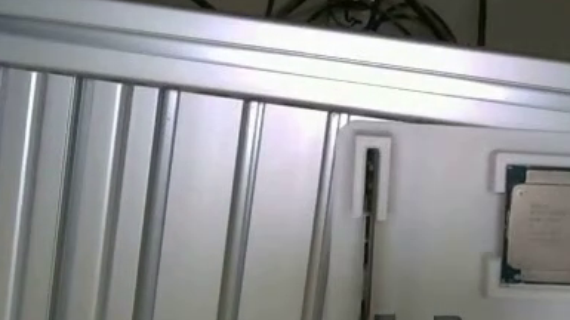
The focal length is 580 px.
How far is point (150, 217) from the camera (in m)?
0.270
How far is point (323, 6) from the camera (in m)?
1.017
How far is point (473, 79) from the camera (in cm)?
27.2
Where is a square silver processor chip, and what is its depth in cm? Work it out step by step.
Position in the image: (557, 221)
Opposite edges: (554, 281), (558, 185)
Size in the image = √((558 - 554)² + (281 - 185)²) = 96 px
True size ≈ 4.2 cm
Depth = focal length · true size / size in the image = 580 · 4.2 / 96 = 25.4 cm
